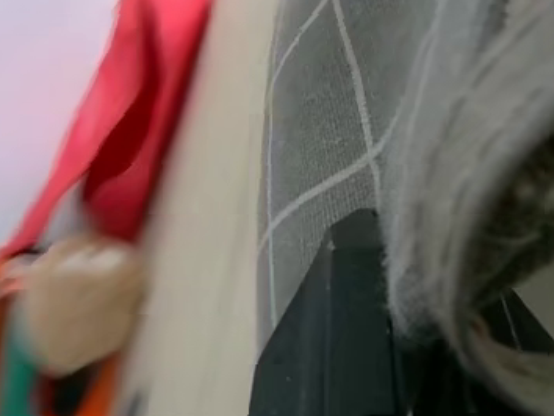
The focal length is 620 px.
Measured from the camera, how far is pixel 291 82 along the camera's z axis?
139 mm

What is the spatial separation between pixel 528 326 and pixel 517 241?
0.034ft

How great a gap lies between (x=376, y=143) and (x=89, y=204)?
35.3 cm

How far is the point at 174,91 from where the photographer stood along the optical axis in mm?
377

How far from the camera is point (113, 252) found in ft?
1.20

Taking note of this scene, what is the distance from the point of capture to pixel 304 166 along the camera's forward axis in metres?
0.12

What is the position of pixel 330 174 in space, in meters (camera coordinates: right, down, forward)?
(0.010, -0.006, 0.113)

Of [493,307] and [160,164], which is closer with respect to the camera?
[493,307]

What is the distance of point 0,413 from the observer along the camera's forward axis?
0.35 m

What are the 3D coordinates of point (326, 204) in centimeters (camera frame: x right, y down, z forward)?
(0.9, -0.1, 11.1)

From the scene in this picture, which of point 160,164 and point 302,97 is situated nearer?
point 302,97

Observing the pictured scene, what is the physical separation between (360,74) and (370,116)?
11mm

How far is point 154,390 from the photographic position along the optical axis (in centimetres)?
30.5

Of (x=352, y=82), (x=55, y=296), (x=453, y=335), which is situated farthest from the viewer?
(x=55, y=296)

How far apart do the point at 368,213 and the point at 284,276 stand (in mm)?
38

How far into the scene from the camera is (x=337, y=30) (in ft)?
0.41

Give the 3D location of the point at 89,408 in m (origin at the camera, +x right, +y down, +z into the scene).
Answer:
(-0.108, 0.117, 0.378)

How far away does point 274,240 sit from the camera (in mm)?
122

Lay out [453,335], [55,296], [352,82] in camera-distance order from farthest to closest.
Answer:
[55,296], [352,82], [453,335]

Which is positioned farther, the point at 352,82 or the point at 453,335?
the point at 352,82

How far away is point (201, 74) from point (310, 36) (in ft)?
0.81

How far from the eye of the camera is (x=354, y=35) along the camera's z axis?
120 mm

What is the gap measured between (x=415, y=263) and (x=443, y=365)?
0.01 m
